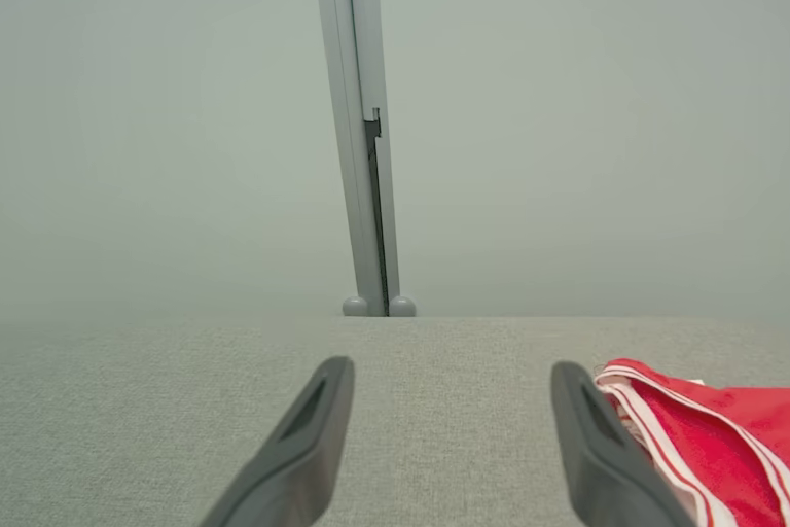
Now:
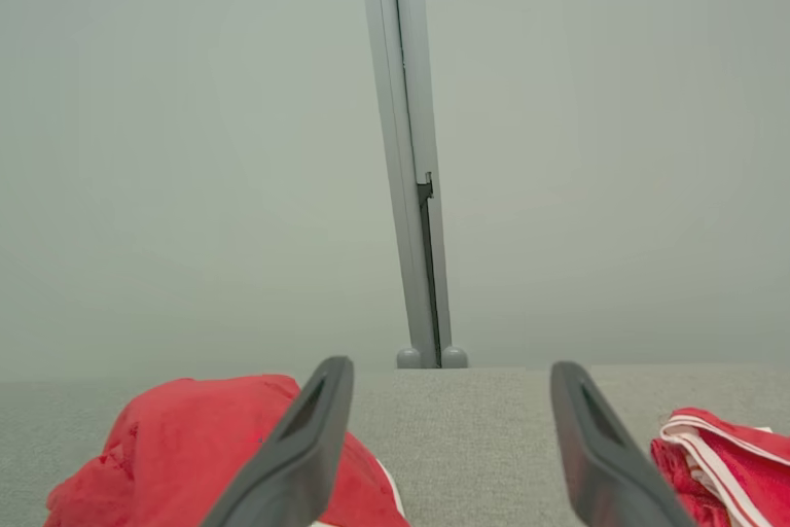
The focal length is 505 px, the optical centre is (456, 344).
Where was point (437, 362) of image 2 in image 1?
[384, 311]
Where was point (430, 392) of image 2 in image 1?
[368, 339]
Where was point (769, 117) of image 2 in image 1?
[728, 69]
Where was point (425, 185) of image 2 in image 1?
[373, 123]
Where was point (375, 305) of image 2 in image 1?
[320, 250]
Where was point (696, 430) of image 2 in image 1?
[629, 381]
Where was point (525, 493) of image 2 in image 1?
[455, 442]
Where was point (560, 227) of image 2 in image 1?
[512, 175]
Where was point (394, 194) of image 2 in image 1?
[339, 132]
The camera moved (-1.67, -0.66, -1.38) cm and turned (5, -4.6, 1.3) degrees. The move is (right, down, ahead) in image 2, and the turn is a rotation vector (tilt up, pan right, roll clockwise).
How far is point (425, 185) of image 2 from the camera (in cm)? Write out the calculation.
Match in image 1: (373, 123)
Lens distortion: small
With the camera's turn undone = (373, 123) rotated by (-5, 4.6, -1.3) degrees = (412, 177)
Shift in x = 412 - 425 = -13 px
Pixels from centre = 412 - 456 = -44 px
Depth = (focal length · move right - pixels from centre · move ahead) / shift = (505 · (-1.67) - (-44) · (-1.38)) / (-13) = (-843.35 - 60.72) / (-13) = -904.07 / (-13) = 69.5 cm
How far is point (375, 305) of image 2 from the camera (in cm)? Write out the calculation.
Match in image 1: (320, 250)
Lens distortion: small
With the camera's turn undone = (320, 250) rotated by (-5, 4.6, -1.3) degrees = (362, 299)
Shift in x = 362 - 375 = -13 px
Pixels from centre = 362 - 456 = -94 px
Depth = (focal length · move right - pixels from centre · move ahead) / shift = (505 · (-1.67) - (-94) · (-1.38)) / (-13) = (-843.35 - 129.72) / (-13) = -973.07 / (-13) = 74.9 cm
